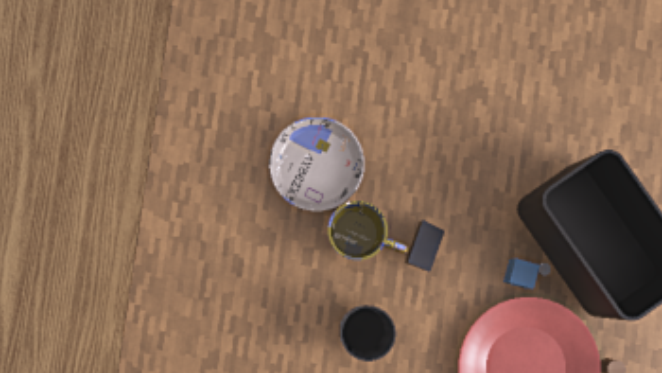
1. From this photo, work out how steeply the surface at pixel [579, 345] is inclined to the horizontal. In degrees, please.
27°
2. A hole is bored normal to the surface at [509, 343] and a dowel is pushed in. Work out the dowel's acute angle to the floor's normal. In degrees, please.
1°
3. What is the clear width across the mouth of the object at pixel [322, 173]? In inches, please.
5 inches
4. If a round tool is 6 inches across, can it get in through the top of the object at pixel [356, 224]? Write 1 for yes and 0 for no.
0
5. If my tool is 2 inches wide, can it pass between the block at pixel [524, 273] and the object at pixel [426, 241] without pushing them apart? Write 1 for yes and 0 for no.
1
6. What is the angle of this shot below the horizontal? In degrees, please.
82°
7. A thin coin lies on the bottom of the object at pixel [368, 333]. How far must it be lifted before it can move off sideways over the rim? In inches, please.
3 inches
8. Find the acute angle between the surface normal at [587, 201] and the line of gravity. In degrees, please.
0°
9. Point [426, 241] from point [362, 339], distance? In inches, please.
7 inches
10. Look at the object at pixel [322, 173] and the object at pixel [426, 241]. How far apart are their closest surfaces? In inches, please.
4 inches
